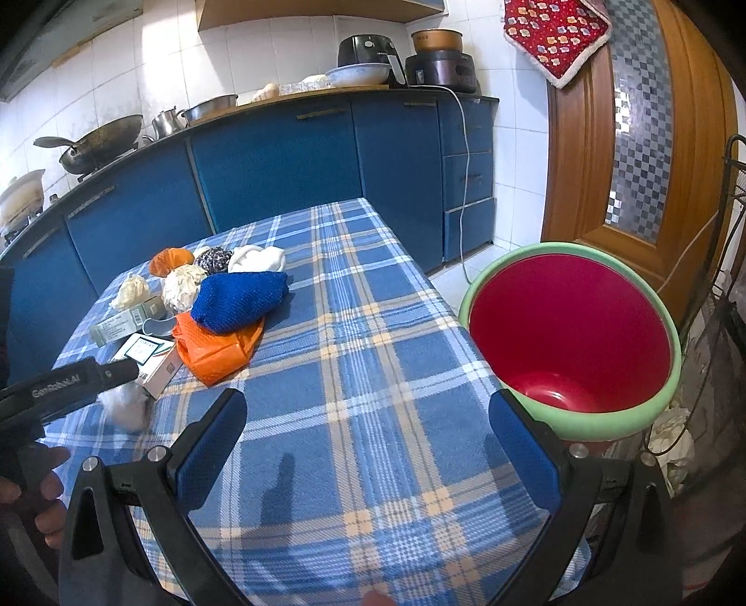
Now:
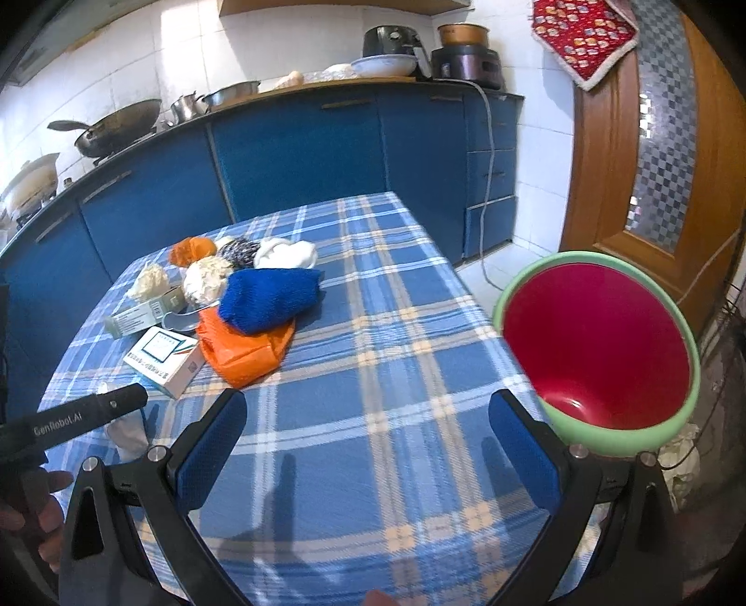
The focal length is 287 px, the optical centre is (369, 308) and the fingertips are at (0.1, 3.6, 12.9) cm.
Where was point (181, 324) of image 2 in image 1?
[160, 330]
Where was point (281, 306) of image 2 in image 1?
[249, 307]
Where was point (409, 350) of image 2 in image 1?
[369, 342]
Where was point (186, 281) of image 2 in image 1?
[165, 289]
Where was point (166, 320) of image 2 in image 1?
[146, 326]
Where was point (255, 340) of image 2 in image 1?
[225, 339]
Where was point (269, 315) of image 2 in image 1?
[237, 315]
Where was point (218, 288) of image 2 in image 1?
[193, 294]
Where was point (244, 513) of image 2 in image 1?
[214, 501]
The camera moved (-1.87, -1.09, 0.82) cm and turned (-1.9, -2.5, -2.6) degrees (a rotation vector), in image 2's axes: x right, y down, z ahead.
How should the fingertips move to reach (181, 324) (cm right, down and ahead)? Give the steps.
In image 1: (160, 330)
Lens distortion: large, but it has little effect on this depth
With the camera's turn undone = (160, 330) rotated by (1.9, 2.5, 2.6) degrees = (178, 311)
Shift in y = 311 − 324 = -13 px
Pixels from centre = 311 − 308 = 3 px
Depth = (focal length × move down − pixels from centre × move ahead) ÷ shift = (287 × (-1.09) − 3 × 0.82) ÷ (-13) = (-312.83 − 2.46) ÷ (-13) = -315.29 ÷ (-13) = 24.3 cm
Right of the camera ≈ -18.9 cm
Down from the camera ≈ 1.6 cm
Offset = (right, down, depth) − fingertips = (-18.9, 1.6, 24.3) − (0.1, 3.6, 12.9) = (-19.0, -2.0, 11.4) cm
Is that point where the fingertips would close? no
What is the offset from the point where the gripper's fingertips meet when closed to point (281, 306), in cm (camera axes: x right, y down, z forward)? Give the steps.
In image 1: (249, 307)
Lens distortion: too large to triangulate
Estimated depth ≈ 20.6 cm
Right of the camera ≈ -6.6 cm
Down from the camera ≈ -0.1 cm
Offset = (right, down, depth) − fingertips = (-6.6, -0.1, 20.6) − (0.1, 3.6, 12.9) = (-6.7, -3.7, 7.7) cm
Is that point where the fingertips would close? no
